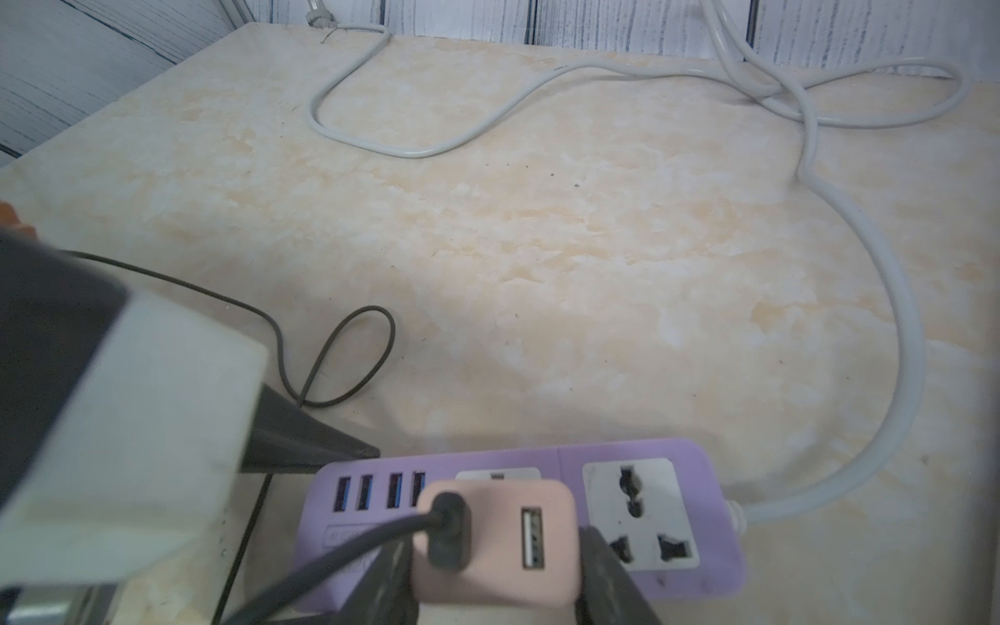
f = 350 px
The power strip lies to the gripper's right.
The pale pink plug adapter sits 0.02 metres from the gripper's fingertips.
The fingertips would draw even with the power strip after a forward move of 0.02 metres.
